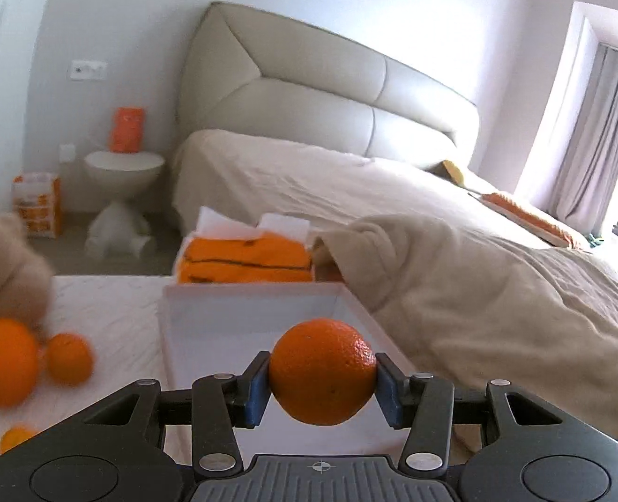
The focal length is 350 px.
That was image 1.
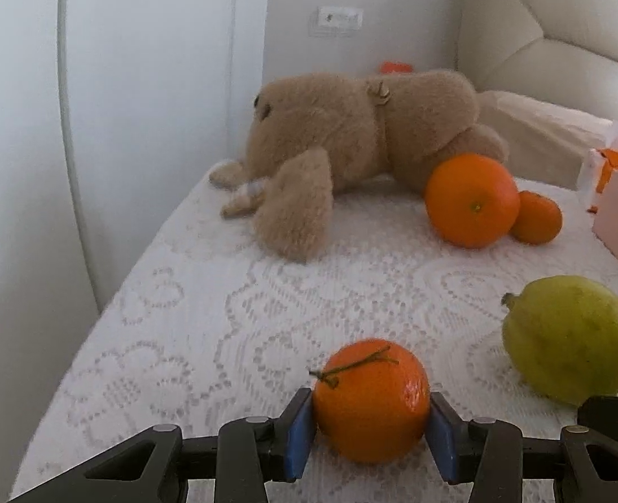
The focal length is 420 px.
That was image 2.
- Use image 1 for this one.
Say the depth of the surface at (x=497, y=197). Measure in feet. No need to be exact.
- 5 ft
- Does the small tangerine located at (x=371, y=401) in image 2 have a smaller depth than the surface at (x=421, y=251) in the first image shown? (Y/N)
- Y
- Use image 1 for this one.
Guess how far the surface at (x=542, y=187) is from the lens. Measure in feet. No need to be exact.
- 8 ft
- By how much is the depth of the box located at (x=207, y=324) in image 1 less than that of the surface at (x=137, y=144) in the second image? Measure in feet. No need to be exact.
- 1 ft
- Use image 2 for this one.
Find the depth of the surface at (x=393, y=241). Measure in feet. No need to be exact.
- 1 ft
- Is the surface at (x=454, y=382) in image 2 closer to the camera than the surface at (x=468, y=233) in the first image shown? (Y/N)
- Y
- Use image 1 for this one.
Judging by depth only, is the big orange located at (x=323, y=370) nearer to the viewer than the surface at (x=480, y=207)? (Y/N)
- Y
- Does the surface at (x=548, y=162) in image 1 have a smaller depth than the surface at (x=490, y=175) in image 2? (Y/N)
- N
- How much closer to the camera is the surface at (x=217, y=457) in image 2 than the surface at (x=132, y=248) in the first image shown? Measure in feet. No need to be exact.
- 4 ft
